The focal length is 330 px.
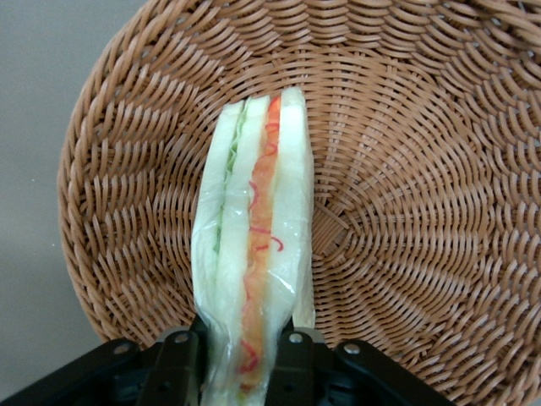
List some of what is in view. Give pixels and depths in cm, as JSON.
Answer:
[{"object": "basket", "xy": [406, 212], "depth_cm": 20.4}, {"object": "sandwich", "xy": [254, 245], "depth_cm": 13.1}]

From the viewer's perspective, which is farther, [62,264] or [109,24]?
[62,264]

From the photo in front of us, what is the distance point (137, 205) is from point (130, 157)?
1.26 inches

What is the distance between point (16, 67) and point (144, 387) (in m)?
0.24

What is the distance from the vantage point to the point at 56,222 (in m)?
0.25

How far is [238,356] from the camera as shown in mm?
121

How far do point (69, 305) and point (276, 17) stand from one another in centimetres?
26.2

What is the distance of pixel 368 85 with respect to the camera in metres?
0.19

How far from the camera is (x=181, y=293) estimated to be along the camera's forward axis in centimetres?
23.7

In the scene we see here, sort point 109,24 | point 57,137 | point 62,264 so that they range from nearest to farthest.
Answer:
point 109,24 → point 57,137 → point 62,264

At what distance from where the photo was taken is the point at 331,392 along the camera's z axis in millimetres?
106

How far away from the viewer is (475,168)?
0.19 metres

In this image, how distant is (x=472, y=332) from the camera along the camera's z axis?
206 millimetres

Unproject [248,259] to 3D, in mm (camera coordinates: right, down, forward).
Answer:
(-9, 20, 128)

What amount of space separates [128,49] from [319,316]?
0.20 metres

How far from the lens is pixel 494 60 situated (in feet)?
0.51

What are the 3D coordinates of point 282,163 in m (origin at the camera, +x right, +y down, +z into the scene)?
(0.004, -0.020, 0.147)

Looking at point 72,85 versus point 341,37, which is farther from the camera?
point 72,85
